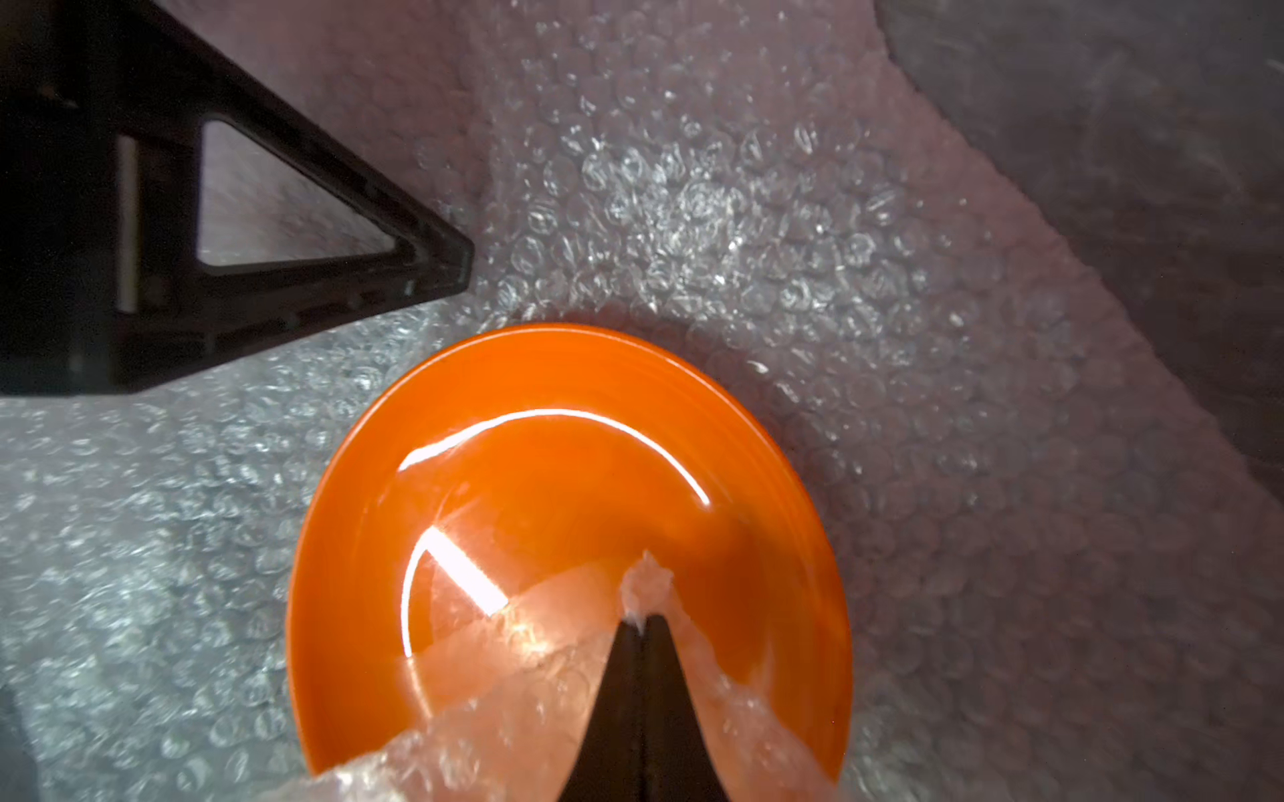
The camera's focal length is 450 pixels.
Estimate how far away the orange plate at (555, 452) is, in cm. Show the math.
Actual size ≈ 14.9 cm
Edges: (299, 547), (830, 551)
Apparent size = sqrt((830 - 299)^2 + (551 - 547)^2) = 531 px
Distance from the camera = focal length * actual size / apparent size = 450 * 14.9 / 531 = 12.6 cm
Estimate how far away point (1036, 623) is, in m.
0.113
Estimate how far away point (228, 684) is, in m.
0.152
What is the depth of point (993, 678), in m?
0.113
